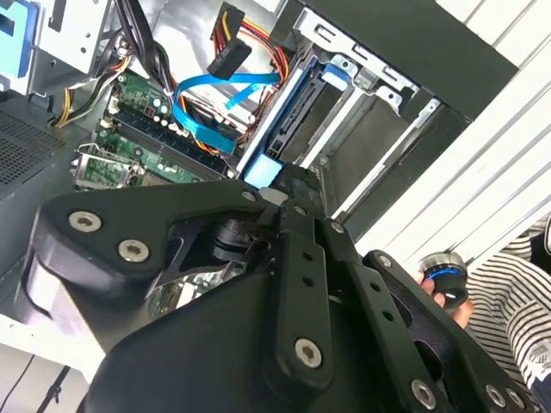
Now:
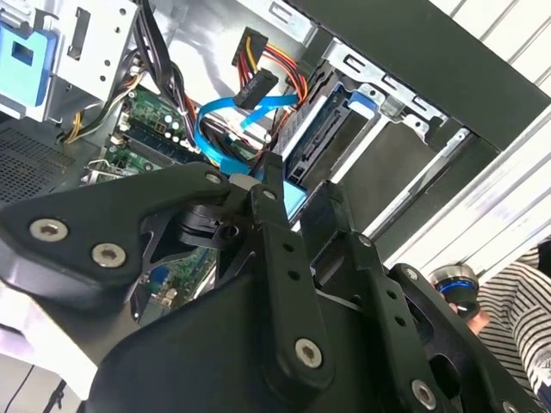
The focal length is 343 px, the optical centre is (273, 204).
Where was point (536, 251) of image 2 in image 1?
[528, 243]
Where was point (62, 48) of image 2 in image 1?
[43, 20]
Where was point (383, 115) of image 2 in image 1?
[357, 88]
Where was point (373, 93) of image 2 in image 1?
[345, 64]
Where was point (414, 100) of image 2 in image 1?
[385, 70]
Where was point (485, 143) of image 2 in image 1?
[455, 113]
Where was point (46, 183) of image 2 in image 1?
[36, 164]
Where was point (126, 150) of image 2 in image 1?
[116, 134]
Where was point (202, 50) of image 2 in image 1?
[191, 35]
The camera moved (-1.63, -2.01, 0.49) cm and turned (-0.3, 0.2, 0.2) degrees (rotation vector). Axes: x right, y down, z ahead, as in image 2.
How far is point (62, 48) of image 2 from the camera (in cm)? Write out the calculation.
Match in image 1: (43, 20)
Lens distortion: small
With the camera's turn undone = (43, 20) rotated by (0.3, -0.2, -0.2) degrees = (40, 18)
Shift in y = 18 − 48 = -30 px
Pixels from centre = 18 − 204 = -186 px
Depth = (focal length × move down − pixels from centre × move ahead) / shift = (343 × (-2.01) − (-186) × 0.49) / (-30) = (-689.43 − (-91.14)) / (-30) = -598.29 / (-30) = 19.9 cm
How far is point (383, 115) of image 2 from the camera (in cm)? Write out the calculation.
Match in image 1: (357, 88)
Lens distortion: small
With the camera's turn undone = (357, 88) rotated by (0.3, -0.2, -0.2) degrees = (355, 86)
Shift in y = 86 − 115 = -29 px
Pixels from centre = 86 − 204 = -118 px
Depth = (focal length × move down − pixels from centre × move ahead) / shift = (343 × (-2.01) − (-118) × 0.49) / (-29) = (-689.43 − (-57.82)) / (-29) = -631.61 / (-29) = 21.8 cm
